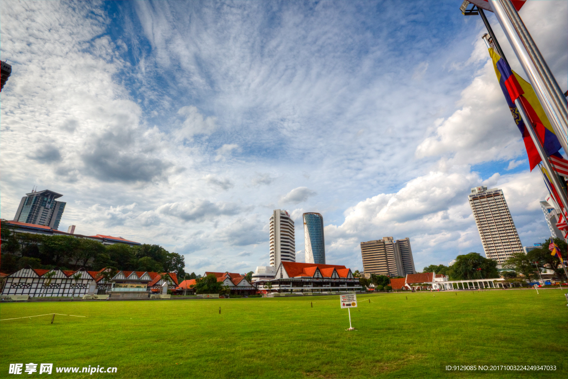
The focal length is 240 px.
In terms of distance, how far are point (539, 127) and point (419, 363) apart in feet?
22.1

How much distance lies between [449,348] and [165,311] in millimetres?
22847

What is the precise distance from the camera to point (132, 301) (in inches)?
1762

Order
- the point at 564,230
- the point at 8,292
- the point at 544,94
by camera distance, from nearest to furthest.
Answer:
1. the point at 544,94
2. the point at 564,230
3. the point at 8,292

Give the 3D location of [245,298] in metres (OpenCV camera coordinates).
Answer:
(-9.36, 26.46, 58.81)

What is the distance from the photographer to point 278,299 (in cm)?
5131

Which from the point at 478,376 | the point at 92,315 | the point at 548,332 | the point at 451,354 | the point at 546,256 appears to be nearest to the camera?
the point at 478,376

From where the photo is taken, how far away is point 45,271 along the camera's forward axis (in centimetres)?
5666

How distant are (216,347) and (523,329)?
12.4 metres

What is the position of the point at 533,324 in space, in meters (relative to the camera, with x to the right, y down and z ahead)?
(11.28, 6.12, 10.94)

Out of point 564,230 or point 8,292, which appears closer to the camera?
point 564,230

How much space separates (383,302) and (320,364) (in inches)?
1077

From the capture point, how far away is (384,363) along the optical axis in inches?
261

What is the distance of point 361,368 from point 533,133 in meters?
7.20

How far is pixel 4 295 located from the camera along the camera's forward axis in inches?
1822

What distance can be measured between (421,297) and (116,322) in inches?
1639

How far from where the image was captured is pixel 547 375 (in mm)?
5543

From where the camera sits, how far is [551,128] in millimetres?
5688

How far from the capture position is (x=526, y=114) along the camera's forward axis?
6020mm

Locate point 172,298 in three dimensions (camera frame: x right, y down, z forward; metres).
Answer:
(-24.95, 24.45, 54.34)

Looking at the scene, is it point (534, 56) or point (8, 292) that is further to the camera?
point (8, 292)

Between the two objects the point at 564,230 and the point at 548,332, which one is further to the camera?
the point at 564,230

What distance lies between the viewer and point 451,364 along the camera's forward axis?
6449 millimetres
